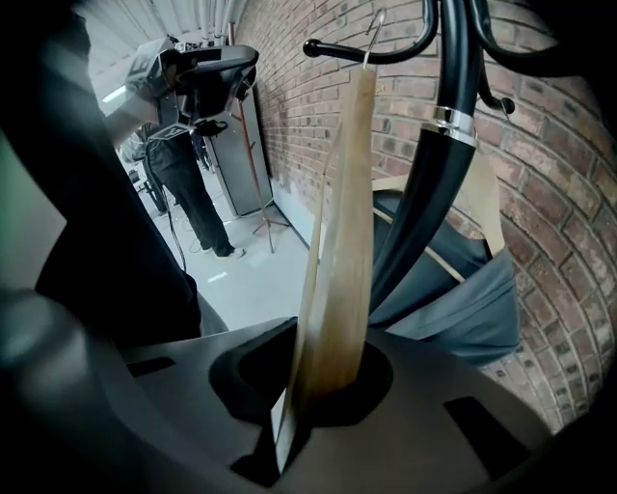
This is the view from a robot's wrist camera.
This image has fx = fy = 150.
Question: I'm trying to tell which is farther from the camera, the surface at x=277, y=118 or the coat rack @ x=434, y=184.
Answer: Given the surface at x=277, y=118 and the coat rack @ x=434, y=184, the farther one from the lens is the surface at x=277, y=118.

Question: Quick one: depth of the surface at x=222, y=172?
Answer: The distance from the camera to the surface at x=222, y=172 is 130.8 cm.

Question: Measure how far the coat rack @ x=434, y=184 and the surface at x=289, y=245 are from each other.
Answer: Taking depth into account, the coat rack @ x=434, y=184 and the surface at x=289, y=245 are 129.9 cm apart.

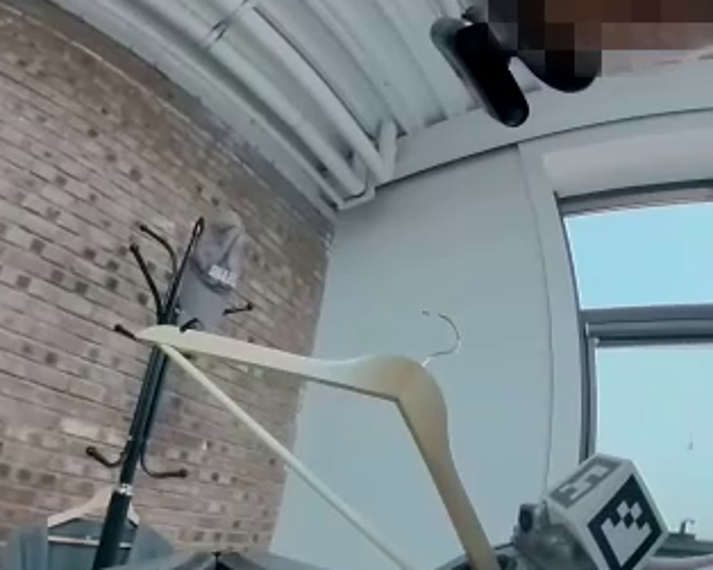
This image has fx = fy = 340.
Question: I'm trying to tell which is farther from the camera, the rack @ x=146, y=418 or the surface at x=373, y=294.
Answer: Given the rack @ x=146, y=418 and the surface at x=373, y=294, the farther one from the lens is the surface at x=373, y=294.

Question: Quick one: depth of the surface at x=257, y=457?
Answer: The distance from the camera to the surface at x=257, y=457 is 128.3 cm.

Question: Measure how far the surface at x=319, y=334 and the rack @ x=146, y=418 are from each other.
Answer: Taking depth into account, the surface at x=319, y=334 and the rack @ x=146, y=418 are 118.9 cm apart.

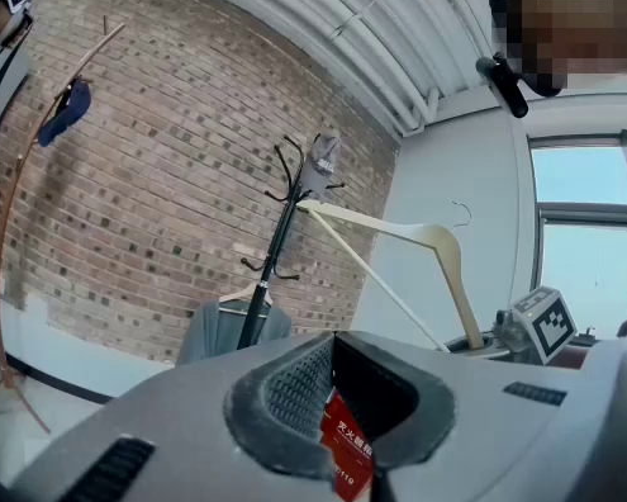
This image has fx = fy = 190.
Question: I'm trying to tell which is farther from the camera, the coat rack @ x=274, y=255 or the surface at x=427, y=175.
Answer: Given the coat rack @ x=274, y=255 and the surface at x=427, y=175, the farther one from the lens is the surface at x=427, y=175.

Question: Quick one: depth of the surface at x=313, y=161?
Answer: The distance from the camera to the surface at x=313, y=161 is 70.1 cm.

Question: Measure how far the coat rack @ x=274, y=255 and the surface at x=215, y=273 are from each other.
Answer: Taking depth into account, the coat rack @ x=274, y=255 and the surface at x=215, y=273 are 39.0 cm apart.

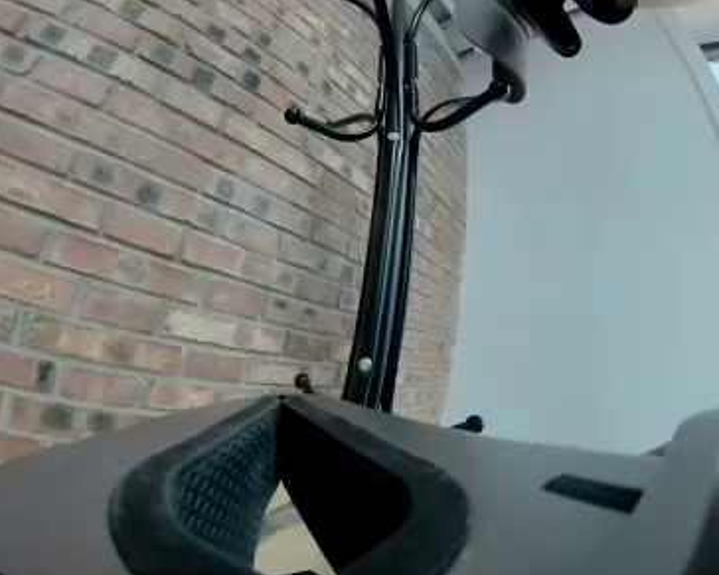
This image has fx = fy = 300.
Question: I'm trying to tell which is farther from the camera, the rack @ x=390, y=202 or the surface at x=257, y=137.
Answer: Given the rack @ x=390, y=202 and the surface at x=257, y=137, the farther one from the lens is the surface at x=257, y=137.

Question: Quick one: depth of the surface at x=117, y=313?
Answer: The distance from the camera to the surface at x=117, y=313 is 32.7 cm.

Question: Measure how far the rack @ x=390, y=202 and the surface at x=285, y=216 are from each other.
Answer: Taking depth into account, the rack @ x=390, y=202 and the surface at x=285, y=216 are 29.5 cm apart.

